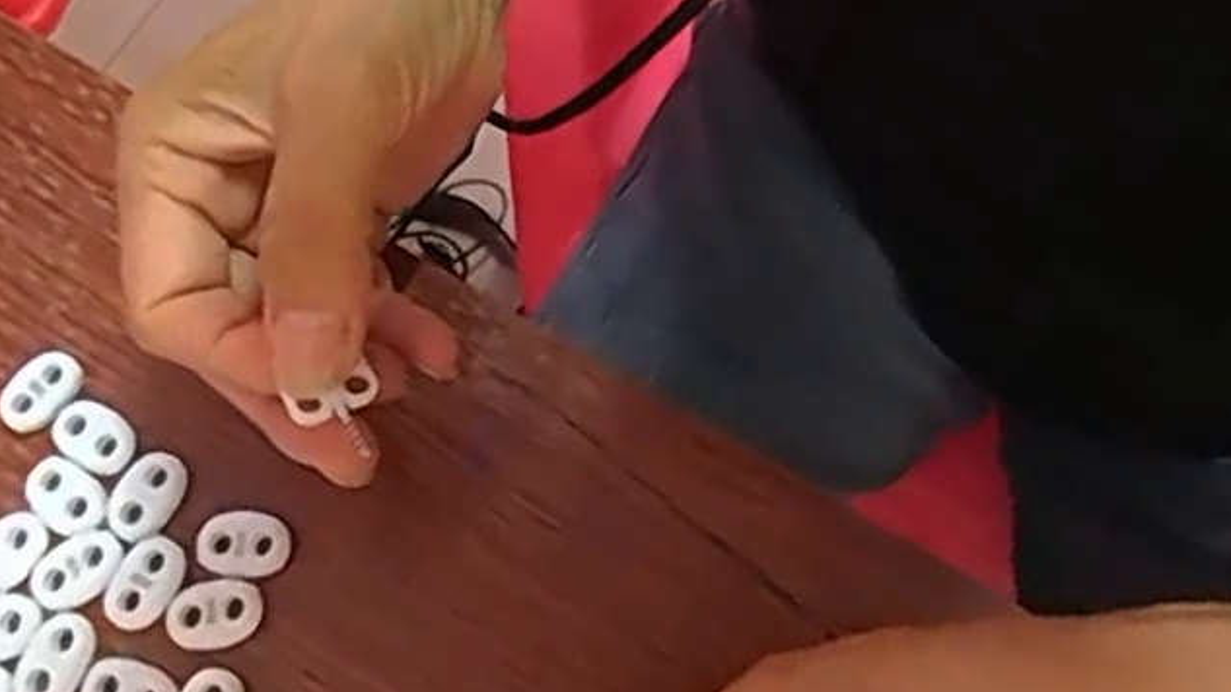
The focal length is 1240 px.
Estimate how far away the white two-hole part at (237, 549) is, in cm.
30.5
